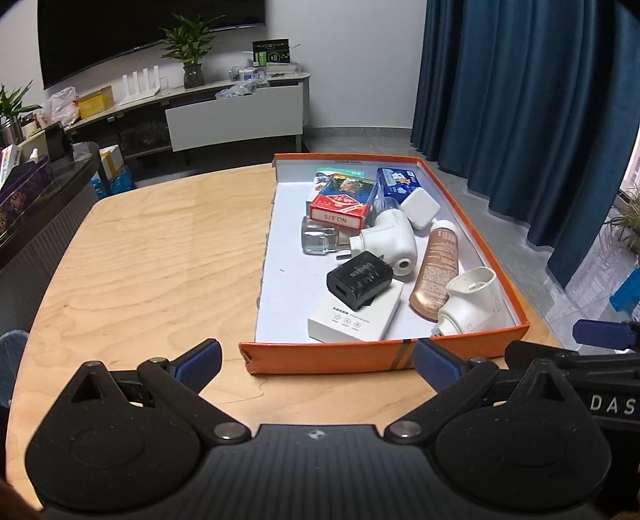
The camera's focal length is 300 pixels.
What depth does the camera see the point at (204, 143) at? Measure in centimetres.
121.4
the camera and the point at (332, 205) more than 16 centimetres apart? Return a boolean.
true
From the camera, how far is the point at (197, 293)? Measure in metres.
0.294
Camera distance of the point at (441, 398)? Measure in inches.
2.9
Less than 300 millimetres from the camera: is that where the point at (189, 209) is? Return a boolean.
false
